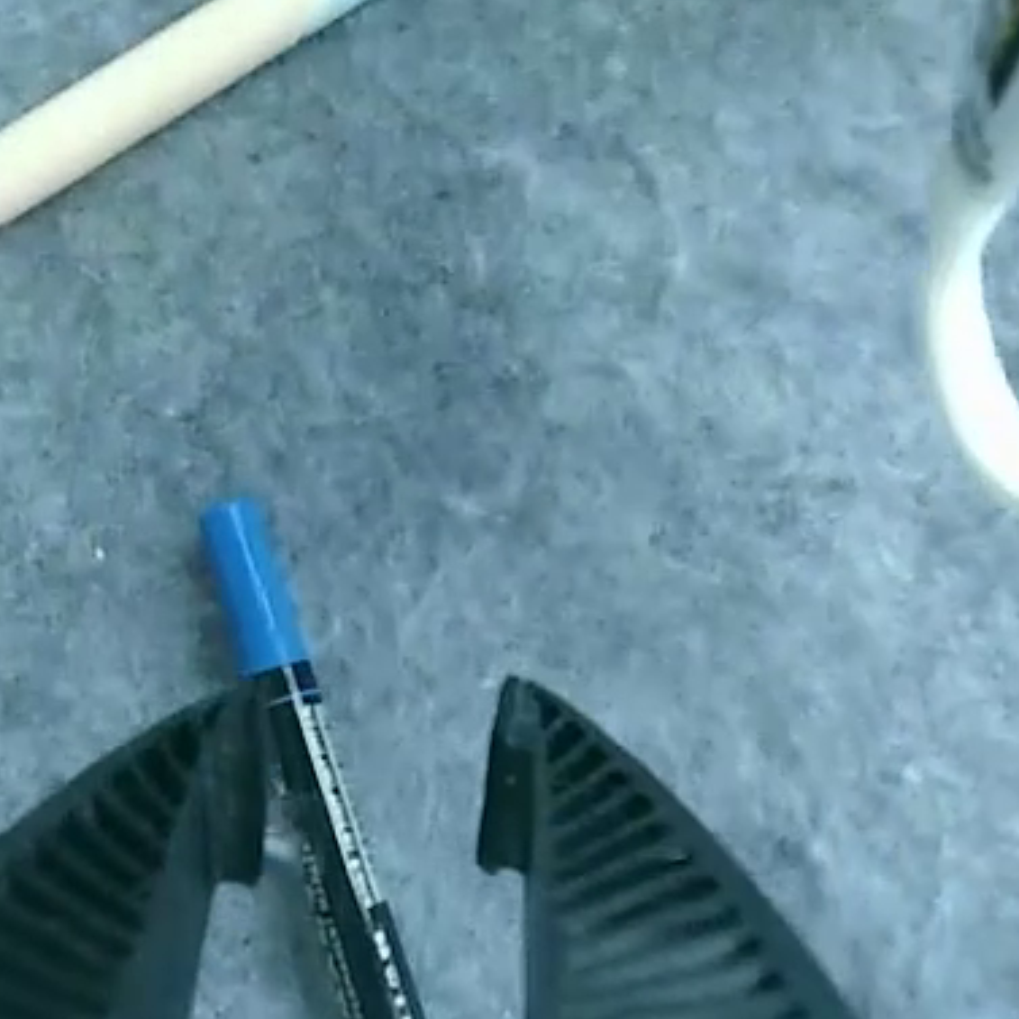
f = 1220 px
Query: How wide is the blue cap @ 255,587 where the fingers would close on it (meters)?
Result: Somewhere near 0.010 m.
Query: Quick one: depth of the cream pen @ 244,33 (meters)?
Result: 0.189 m.
Query: Along whichever side is longest, how long is the blue cap @ 255,587 (meters)?
Result: 0.025 m.
